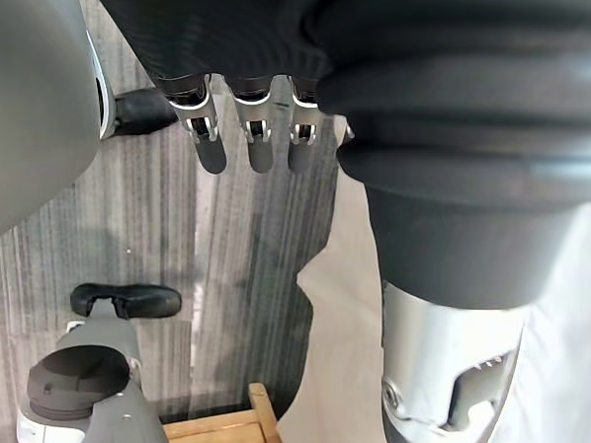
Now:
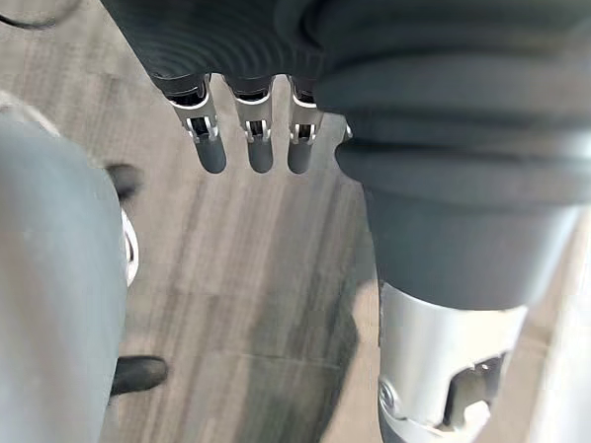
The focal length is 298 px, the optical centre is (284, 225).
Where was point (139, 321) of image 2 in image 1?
[135, 241]
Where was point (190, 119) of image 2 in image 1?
on the gripper
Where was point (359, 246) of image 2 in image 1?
hidden
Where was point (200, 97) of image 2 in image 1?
on the gripper
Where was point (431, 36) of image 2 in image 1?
on the gripper
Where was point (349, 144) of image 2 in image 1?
on the gripper
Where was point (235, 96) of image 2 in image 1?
on the gripper
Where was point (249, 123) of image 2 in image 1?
on the gripper
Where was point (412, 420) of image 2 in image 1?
on the gripper
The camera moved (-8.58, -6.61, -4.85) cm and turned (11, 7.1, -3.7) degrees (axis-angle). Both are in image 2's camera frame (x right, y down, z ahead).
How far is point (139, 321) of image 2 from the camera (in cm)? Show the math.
Match in image 1: (135, 241)
Lens distortion: small
With the camera's turn undone = (135, 241) rotated by (-11, -7.1, 3.7) degrees = (78, 291)
Parallax in x = 78 − 139 = -61 px
Pixels from centre = 78 − 284 = -206 px
Depth = (focal length × move right − pixels from centre × move ahead) ÷ parallax = (298 × (-8.58) − (-206) × (-4.85)) ÷ (-61) = (-2556.84 − 999.1) ÷ (-61) = -3555.94 ÷ (-61) = 58.3 cm
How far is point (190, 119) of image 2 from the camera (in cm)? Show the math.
Match in image 1: it moves with the camera, so can't triangulate
Depth by eye ≈ 14.0 cm
